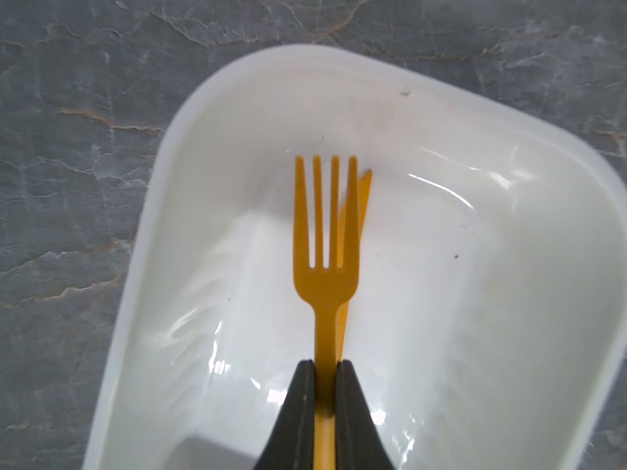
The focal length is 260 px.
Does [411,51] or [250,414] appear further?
[250,414]

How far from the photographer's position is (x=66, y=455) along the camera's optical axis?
0.177 meters

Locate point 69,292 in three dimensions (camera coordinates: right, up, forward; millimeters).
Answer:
(-145, -32, 163)

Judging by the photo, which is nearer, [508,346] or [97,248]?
[508,346]

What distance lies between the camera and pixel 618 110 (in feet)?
0.439

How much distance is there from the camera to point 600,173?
78 millimetres

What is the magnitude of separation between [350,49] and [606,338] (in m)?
0.157

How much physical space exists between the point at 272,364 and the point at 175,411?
0.184 ft

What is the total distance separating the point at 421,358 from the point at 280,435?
11.6 centimetres

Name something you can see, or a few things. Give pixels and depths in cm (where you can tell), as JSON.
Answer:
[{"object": "white tub", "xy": [228, 122]}, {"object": "orange fork", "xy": [325, 287], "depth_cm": 8.9}]

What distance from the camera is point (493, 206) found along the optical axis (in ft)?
0.459

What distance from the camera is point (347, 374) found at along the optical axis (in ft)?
0.276

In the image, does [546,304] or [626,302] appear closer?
[626,302]

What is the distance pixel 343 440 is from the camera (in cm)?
6.5

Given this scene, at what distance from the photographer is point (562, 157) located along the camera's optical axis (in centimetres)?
7.9

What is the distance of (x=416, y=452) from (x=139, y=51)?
26.5 centimetres

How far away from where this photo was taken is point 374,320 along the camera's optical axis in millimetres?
152

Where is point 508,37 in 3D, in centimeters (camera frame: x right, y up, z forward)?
(10.3, 9.8, 13.2)
